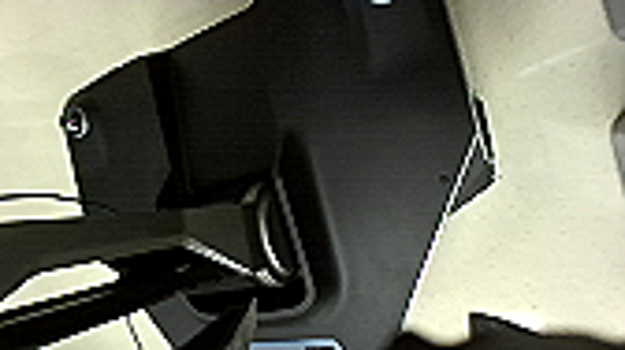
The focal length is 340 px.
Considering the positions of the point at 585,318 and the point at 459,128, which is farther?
the point at 585,318

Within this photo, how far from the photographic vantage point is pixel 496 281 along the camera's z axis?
2.142 ft

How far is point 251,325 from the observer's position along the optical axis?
0.14 m

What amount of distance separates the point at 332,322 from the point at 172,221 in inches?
9.25

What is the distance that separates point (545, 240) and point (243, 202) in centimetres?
56.1

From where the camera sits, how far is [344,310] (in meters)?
0.41

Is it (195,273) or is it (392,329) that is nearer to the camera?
(195,273)

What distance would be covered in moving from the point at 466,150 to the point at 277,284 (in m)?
0.25

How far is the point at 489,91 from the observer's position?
591 millimetres

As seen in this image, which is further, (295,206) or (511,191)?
(511,191)

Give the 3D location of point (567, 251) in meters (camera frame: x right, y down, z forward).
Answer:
(0.459, 0.138, 0.603)

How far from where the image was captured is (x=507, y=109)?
0.59m

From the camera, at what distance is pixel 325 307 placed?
0.41 m

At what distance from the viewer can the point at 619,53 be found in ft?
1.72

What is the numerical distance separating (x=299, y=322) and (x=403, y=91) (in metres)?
0.31

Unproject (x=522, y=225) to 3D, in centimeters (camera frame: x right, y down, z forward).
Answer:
(38.8, 9.3, 61.8)

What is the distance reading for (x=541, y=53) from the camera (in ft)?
1.82
